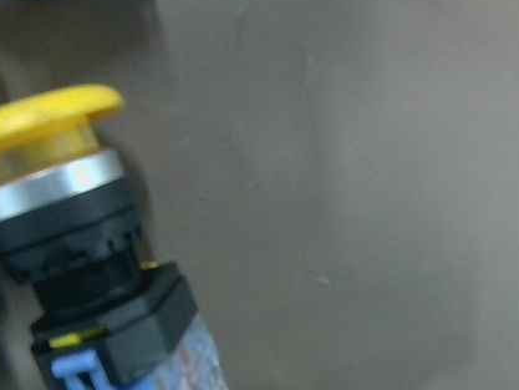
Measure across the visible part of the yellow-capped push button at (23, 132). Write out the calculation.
True span ≈ 1.2 cm
Endpoints: (13, 102), (37, 171)
Span in pixels = √((37 − 13)² + (171 − 102)²) = 73 px
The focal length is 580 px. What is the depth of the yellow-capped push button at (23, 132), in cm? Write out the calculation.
Depth = focal length × true span / span in pixels = 580 × 1.2 / 73 = 9.5 cm
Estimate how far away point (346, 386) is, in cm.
16.3
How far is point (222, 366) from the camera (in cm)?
15.4
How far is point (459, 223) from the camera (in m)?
0.159
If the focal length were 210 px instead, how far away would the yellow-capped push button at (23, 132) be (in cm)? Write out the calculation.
Depth = focal length × true span / span in pixels = 210 × 1.2 / 73 = 3.5 cm
